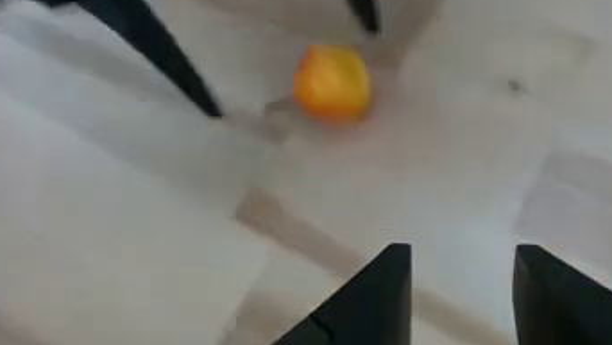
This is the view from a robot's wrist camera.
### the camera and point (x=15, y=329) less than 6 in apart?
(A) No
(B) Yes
(A) No

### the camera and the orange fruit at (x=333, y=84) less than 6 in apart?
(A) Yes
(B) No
(B) No

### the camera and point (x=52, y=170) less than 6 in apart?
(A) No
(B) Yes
(A) No

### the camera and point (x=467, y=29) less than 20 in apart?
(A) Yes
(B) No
(A) Yes

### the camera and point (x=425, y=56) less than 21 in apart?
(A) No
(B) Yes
(B) Yes

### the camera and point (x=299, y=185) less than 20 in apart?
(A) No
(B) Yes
(B) Yes

